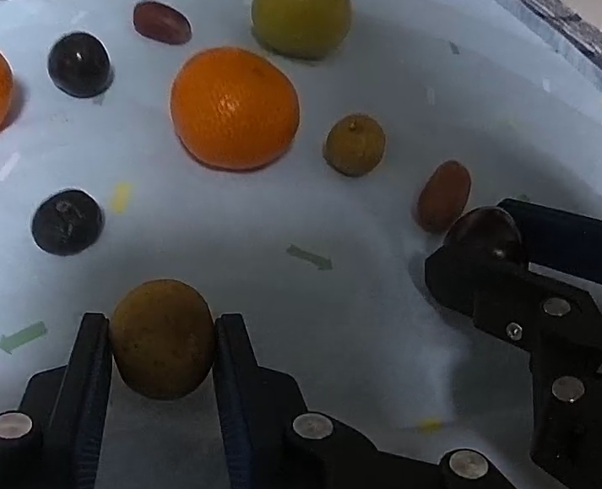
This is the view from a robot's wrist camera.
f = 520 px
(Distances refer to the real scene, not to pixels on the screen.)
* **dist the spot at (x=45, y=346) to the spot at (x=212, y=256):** 58mm
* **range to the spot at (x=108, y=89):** 203mm
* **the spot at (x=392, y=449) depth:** 131mm
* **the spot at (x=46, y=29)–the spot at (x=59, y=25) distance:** 7mm
